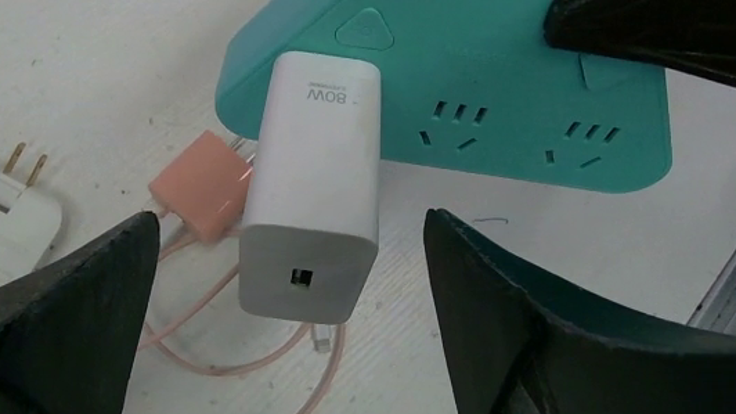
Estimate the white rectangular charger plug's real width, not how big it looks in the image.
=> 0.030 m.
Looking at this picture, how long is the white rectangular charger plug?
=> 0.074 m.
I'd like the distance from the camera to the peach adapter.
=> 0.262 m.
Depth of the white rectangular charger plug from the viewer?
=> 0.124 m.
